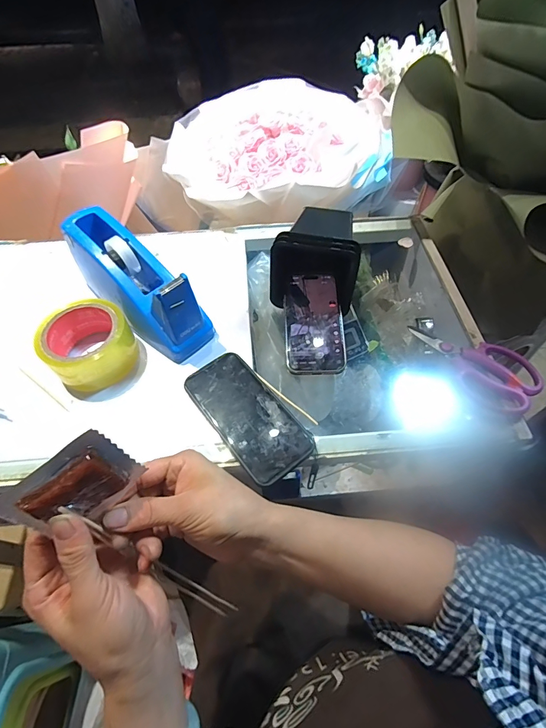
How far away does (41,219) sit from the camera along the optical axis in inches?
30.72

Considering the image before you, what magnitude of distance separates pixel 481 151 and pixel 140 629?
0.657 metres

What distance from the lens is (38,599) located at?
0.726ft

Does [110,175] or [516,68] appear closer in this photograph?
[516,68]

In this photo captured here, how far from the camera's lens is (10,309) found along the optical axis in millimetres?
512

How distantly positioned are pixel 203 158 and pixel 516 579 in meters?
0.911

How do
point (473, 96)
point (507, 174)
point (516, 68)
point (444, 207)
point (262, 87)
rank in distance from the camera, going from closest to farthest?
point (516, 68) < point (473, 96) < point (507, 174) < point (444, 207) < point (262, 87)

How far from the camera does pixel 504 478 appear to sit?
2.934 feet

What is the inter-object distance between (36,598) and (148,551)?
67mm

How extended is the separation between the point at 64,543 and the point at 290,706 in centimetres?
21.5

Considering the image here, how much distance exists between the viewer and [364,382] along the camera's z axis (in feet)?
1.705

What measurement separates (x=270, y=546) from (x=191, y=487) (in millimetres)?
75

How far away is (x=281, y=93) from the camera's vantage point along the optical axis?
36.35 inches

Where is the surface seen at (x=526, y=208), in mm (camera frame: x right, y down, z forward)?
(290, -178, 411)

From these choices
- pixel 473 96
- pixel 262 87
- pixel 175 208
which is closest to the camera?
pixel 473 96

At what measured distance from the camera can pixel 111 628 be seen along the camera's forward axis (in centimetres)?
21.6

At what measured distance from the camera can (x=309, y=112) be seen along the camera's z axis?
2.933 feet

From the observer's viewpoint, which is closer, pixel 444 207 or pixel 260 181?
pixel 444 207

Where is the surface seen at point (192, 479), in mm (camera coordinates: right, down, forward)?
(-60, 86, 267)

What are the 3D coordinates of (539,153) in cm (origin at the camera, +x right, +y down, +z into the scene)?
(31.8, -25.1, 42.8)

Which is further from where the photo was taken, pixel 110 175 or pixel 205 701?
pixel 110 175

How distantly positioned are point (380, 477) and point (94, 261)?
49.1cm

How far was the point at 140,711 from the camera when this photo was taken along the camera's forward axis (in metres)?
0.227
